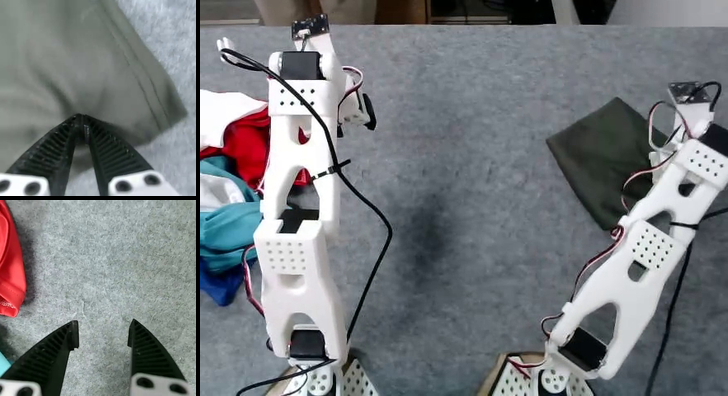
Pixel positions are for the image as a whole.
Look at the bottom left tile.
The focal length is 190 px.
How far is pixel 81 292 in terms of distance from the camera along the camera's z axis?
20.7cm

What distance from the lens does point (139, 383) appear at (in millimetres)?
76

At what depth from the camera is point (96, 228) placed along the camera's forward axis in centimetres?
19.2

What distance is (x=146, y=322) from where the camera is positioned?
226mm

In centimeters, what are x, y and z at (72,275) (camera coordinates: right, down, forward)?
(-2.8, -2.4, 20.1)

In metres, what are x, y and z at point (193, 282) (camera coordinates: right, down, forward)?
(0.108, -0.017, 0.220)

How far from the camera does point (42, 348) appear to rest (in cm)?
9.9

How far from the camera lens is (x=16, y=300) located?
173 millimetres

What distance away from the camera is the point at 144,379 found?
7.8 centimetres

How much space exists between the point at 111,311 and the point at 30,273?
0.332ft

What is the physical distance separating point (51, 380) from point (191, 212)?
210mm

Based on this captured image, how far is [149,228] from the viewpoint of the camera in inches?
7.85

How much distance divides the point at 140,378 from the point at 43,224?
168 millimetres

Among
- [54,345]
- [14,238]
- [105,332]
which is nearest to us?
[54,345]

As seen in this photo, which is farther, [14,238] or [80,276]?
[80,276]

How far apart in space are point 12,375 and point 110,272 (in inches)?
5.89

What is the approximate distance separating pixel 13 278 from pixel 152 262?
14.7cm

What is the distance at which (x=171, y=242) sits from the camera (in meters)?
0.206

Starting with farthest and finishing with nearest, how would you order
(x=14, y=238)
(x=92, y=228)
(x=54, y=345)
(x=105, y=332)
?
(x=105, y=332)
(x=92, y=228)
(x=14, y=238)
(x=54, y=345)

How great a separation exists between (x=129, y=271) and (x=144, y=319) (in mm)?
61

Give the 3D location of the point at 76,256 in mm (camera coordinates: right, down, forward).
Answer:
(-22, -45, 197)

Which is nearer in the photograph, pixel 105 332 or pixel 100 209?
pixel 100 209

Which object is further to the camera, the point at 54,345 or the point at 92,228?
the point at 92,228
